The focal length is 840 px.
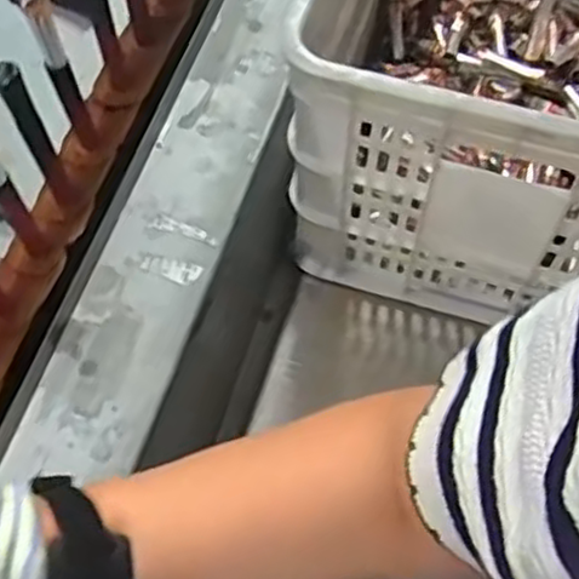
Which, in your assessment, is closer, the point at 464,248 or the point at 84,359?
the point at 84,359

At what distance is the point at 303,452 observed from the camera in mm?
387

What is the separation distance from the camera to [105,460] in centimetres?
56.2

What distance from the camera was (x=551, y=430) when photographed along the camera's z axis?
0.270m

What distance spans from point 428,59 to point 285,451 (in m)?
0.699

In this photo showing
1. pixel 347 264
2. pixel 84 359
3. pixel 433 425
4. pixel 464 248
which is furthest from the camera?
pixel 347 264

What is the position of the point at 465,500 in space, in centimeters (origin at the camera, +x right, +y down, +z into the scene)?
(6.7, 8.1, 31.8)

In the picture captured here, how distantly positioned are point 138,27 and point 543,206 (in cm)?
37.0

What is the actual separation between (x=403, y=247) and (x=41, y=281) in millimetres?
324

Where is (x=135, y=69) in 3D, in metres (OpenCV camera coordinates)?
(-0.132, -0.186, 0.718)

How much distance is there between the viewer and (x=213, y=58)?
30.57 inches

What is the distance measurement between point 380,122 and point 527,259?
0.192m

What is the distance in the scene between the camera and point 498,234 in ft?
2.289

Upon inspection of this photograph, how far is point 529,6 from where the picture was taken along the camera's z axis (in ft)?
3.190

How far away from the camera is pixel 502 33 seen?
0.954 metres

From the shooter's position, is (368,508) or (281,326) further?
(281,326)

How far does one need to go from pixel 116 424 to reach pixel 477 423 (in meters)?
0.325

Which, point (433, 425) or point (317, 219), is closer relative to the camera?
point (433, 425)

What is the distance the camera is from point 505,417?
302 millimetres

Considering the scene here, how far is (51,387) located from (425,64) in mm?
598

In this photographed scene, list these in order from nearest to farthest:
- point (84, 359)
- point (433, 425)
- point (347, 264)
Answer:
1. point (433, 425)
2. point (84, 359)
3. point (347, 264)

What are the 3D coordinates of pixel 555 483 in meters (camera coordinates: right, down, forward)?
(0.080, 0.059, 0.251)

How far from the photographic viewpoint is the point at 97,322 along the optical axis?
0.620 m
